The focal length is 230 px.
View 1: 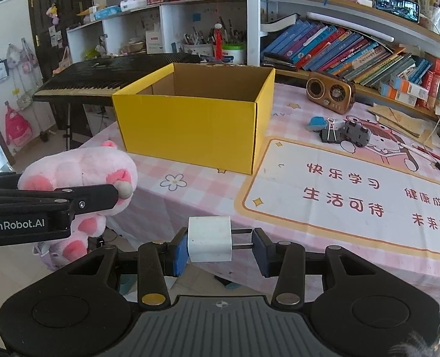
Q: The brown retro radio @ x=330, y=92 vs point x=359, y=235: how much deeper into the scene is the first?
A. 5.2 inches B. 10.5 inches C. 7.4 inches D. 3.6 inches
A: B.
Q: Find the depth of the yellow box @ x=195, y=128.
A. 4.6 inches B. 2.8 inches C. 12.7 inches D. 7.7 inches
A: C.
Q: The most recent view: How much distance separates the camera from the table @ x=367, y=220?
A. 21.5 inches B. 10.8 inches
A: B.
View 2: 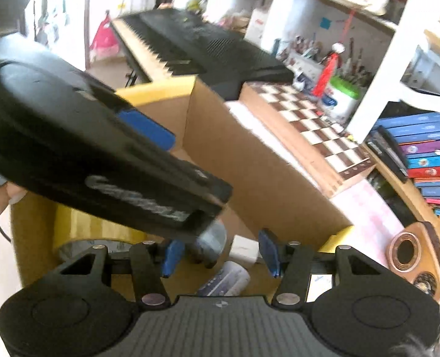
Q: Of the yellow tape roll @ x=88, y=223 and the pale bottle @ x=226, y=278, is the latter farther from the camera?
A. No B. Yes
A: B.
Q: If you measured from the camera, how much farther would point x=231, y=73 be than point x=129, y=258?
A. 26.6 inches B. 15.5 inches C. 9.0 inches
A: B.
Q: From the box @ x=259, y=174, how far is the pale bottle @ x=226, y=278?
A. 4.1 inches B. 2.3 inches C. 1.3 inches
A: A.
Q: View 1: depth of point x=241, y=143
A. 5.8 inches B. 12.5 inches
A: B.
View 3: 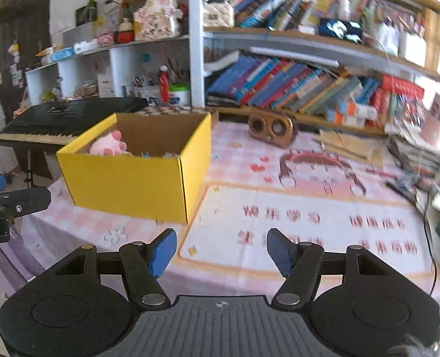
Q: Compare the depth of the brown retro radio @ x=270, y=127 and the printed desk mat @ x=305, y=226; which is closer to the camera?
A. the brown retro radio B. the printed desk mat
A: B.
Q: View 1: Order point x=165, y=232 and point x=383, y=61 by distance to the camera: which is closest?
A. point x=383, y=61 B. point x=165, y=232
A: B.
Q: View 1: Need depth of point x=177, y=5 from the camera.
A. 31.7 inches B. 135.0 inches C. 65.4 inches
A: A.
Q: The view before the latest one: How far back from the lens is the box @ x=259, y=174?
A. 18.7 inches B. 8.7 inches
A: B.
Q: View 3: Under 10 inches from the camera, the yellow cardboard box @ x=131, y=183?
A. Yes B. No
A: B.
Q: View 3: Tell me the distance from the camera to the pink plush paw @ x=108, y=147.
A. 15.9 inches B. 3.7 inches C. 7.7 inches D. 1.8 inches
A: A.
